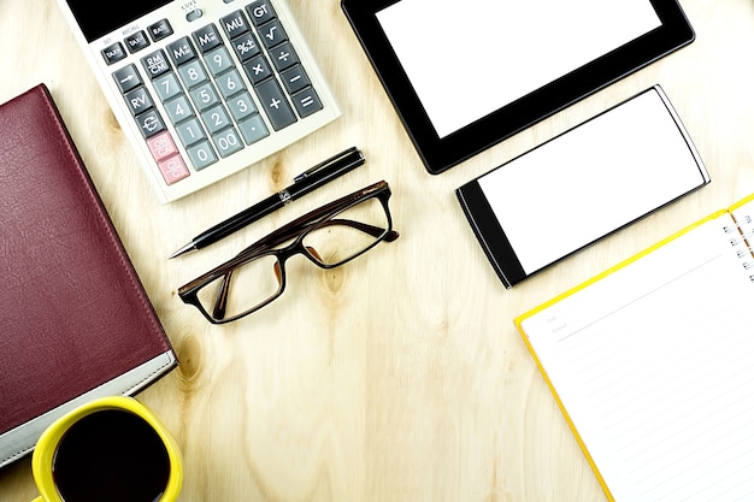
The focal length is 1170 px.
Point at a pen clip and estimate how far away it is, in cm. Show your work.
Position in the image: (327, 163)
Opposite edges: (293, 179), (357, 148)
Span in the image = sqrt((357 - 293)**2 + (179 - 148)**2) = 71 px
Real span ~ 4.4 cm
Distance from the camera = focal length * real span / span in the image = 1170 * 4.4 / 71 = 72.5 cm
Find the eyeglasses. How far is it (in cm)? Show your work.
Position in the image: (308, 240)
Opposite edges: (193, 305), (388, 199)
Span in the image = sqrt((388 - 193)**2 + (305 - 199)**2) = 222 px
Real span ~ 14.0 cm
Distance from the camera = focal length * real span / span in the image = 1170 * 14.0 / 222 = 73.8 cm
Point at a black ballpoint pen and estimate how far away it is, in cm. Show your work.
Position in the image: (281, 198)
Opposite edges: (170, 255), (360, 152)
Span in the image = sqrt((360 - 170)**2 + (255 - 152)**2) = 216 px
Real span ~ 13.5 cm
Distance from the camera = focal length * real span / span in the image = 1170 * 13.5 / 216 = 73.1 cm
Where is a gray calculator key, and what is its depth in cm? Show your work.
Position in the image: (275, 104)
Opposite edges: (264, 82), (286, 127)
Span in the image = sqrt((286 - 264)**2 + (127 - 82)**2) = 50 px
Real span ~ 3.0 cm
Distance from the camera = focal length * real span / span in the image = 1170 * 3.0 / 50 = 70.2 cm
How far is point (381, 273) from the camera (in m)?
0.739
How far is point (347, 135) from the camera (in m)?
0.738
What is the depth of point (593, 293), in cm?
73.0
